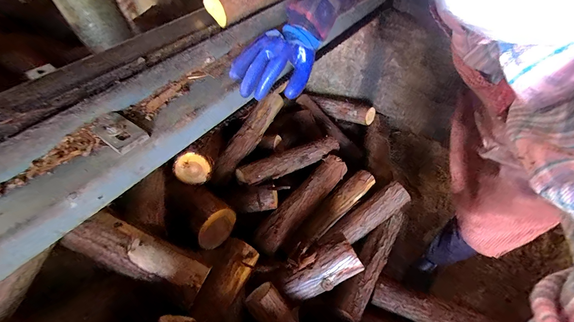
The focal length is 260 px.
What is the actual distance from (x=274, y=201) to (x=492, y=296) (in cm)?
83.4

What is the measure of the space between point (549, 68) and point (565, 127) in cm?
5.1

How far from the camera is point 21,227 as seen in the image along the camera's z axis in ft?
0.861

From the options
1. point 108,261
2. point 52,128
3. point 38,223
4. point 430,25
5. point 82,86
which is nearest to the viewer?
point 38,223

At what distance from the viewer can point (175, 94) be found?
390mm

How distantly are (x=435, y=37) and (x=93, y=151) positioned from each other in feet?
4.237

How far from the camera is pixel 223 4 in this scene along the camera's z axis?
1.646 feet

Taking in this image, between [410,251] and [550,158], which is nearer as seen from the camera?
[550,158]

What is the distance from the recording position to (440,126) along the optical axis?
132.9 centimetres

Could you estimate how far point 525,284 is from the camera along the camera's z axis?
902 mm

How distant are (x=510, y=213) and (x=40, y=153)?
83.3 centimetres

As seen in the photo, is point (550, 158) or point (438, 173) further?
point (438, 173)

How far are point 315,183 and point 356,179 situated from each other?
0.195 metres

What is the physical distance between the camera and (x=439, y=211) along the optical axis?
47.89 inches

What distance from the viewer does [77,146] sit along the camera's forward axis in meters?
0.325

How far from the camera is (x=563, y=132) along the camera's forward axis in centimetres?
15.2

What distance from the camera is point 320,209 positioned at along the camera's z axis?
1.051 metres

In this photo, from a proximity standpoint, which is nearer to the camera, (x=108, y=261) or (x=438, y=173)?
(x=108, y=261)

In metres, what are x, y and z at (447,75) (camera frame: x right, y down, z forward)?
(0.721, -0.383, 1.167)

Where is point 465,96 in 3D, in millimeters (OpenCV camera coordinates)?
(443, -160, 645)

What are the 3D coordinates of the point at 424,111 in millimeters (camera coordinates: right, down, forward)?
(714, -260, 1353)

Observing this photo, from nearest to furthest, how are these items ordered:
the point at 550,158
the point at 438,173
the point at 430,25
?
the point at 550,158 → the point at 430,25 → the point at 438,173

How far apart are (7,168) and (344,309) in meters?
0.884
